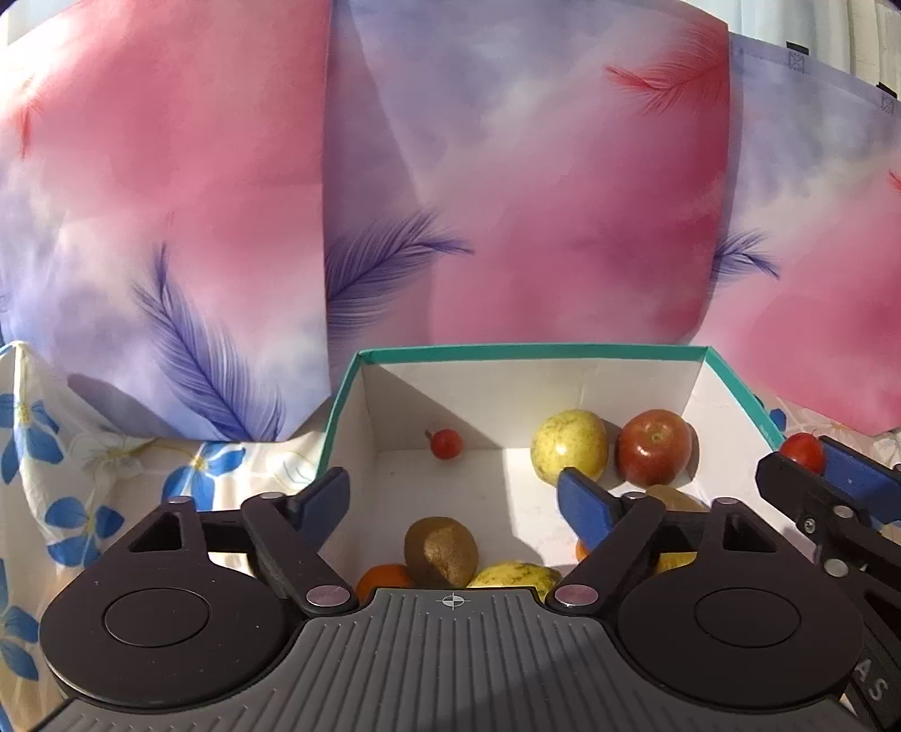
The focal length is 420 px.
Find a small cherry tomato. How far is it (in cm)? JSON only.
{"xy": [446, 442], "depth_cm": 34.7}
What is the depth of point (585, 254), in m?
0.374
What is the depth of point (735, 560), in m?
0.061
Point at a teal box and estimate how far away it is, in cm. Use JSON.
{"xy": [563, 352], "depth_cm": 30.9}
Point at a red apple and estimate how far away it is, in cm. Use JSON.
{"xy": [654, 455], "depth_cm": 30.2}
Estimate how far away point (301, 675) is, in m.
0.042
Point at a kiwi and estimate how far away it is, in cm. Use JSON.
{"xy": [441, 552], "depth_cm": 22.9}
